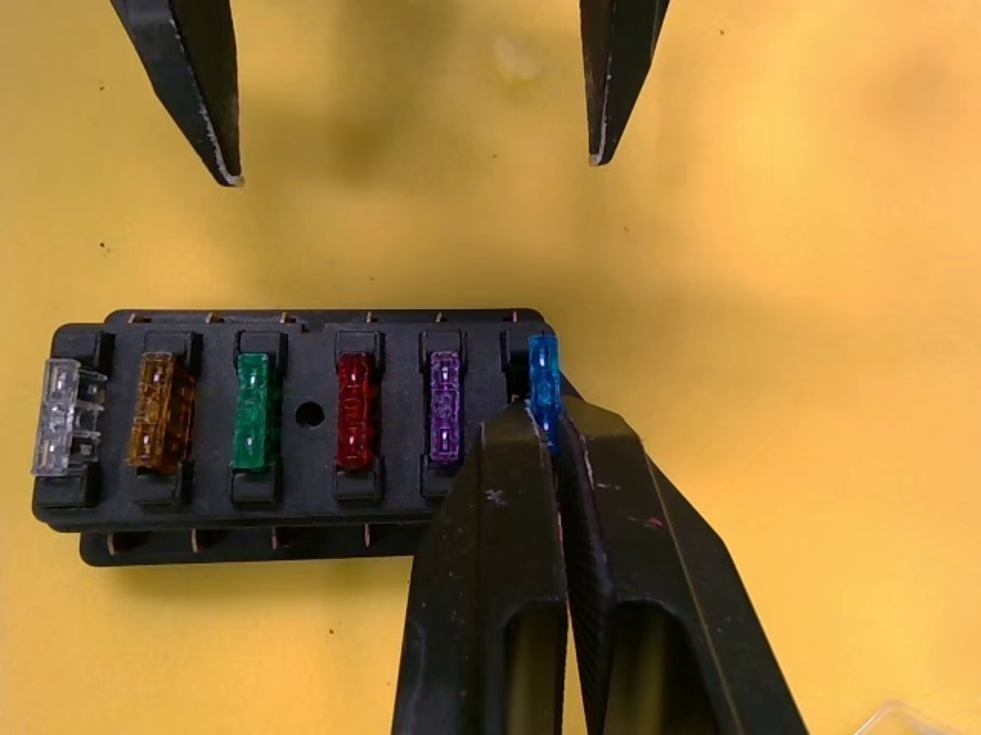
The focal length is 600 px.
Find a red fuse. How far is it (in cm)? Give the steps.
Location: (356, 366)
Edge pixels: (355, 469), (357, 353)
Span in the image = √((357 − 355)² + (469 − 353)²) = 116 px
True span ≈ 2.0 cm
Distance from the camera = focal length × true span / span in the image = 600 × 2.0 / 116 = 10.3 cm
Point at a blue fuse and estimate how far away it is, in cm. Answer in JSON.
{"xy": [543, 345], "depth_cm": 10.7}
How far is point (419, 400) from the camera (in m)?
0.106
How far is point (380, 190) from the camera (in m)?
0.144
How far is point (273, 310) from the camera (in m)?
0.123
